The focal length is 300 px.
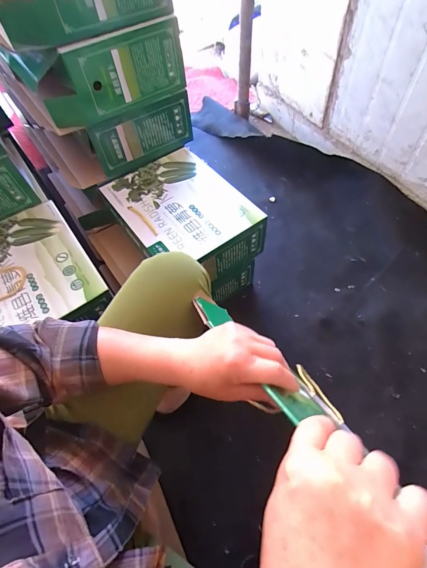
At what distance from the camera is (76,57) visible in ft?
1.895

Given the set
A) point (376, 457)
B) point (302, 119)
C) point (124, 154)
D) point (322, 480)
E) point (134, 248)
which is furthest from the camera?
point (302, 119)

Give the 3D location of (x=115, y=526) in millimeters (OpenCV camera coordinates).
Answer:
(-103, 256, 315)

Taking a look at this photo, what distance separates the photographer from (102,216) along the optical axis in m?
0.848

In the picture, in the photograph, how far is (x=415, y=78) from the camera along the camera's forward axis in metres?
0.783

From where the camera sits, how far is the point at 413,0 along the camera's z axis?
2.338 feet

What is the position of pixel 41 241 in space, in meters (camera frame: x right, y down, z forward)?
(-0.408, -0.101, 0.707)

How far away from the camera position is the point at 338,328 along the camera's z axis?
2.684ft

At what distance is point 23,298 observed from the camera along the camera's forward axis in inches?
24.30

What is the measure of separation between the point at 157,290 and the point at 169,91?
1.833ft

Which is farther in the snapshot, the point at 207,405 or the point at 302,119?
the point at 302,119

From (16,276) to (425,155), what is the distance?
1.105 metres

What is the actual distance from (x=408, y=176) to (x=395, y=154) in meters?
0.079

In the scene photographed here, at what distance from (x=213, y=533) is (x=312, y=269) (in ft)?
2.347

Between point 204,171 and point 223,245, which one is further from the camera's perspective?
point 204,171

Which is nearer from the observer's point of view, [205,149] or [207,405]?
[207,405]

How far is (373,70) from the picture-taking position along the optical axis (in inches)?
34.71

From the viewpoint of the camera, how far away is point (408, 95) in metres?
0.820

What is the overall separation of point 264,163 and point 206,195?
52.9 centimetres

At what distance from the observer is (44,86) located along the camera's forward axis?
655 mm

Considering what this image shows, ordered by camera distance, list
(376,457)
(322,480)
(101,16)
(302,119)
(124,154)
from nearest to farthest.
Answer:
(322,480) → (376,457) → (101,16) → (124,154) → (302,119)

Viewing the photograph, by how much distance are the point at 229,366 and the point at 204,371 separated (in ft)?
0.102

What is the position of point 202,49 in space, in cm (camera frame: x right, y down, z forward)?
(-7.7, -159.8, 203.4)
